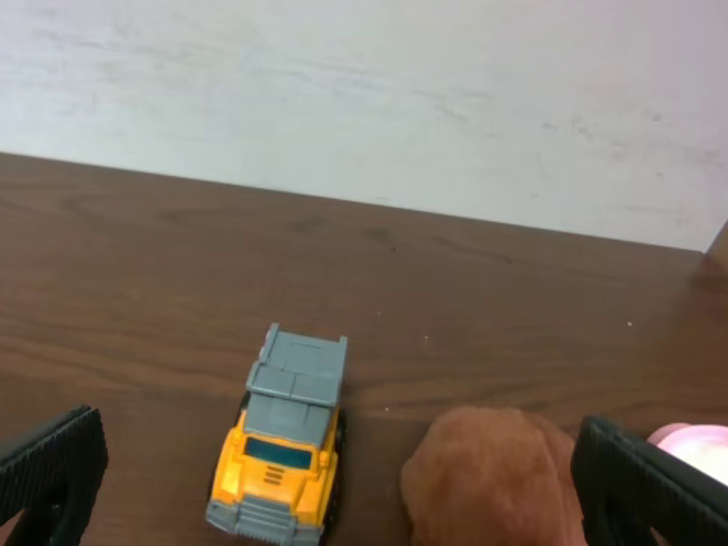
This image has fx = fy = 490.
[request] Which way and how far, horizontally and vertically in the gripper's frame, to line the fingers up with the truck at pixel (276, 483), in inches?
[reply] left: 1.0 inches / down: 4.4 inches
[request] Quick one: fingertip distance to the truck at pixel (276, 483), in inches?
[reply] 5.8 inches
